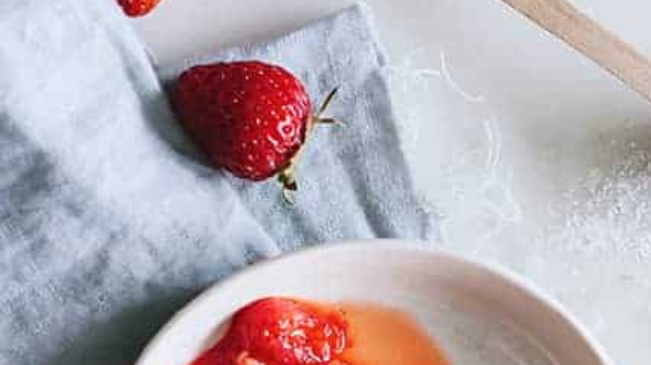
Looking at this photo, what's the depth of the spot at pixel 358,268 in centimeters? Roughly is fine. 57 cm.
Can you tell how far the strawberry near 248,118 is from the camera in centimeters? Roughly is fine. 56 cm.
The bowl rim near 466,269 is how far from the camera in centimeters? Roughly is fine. 57 cm.
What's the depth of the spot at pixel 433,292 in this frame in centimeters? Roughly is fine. 58 cm.
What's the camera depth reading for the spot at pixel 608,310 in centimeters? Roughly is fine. 60 cm.
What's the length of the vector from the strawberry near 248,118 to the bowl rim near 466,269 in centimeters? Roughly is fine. 6 cm.
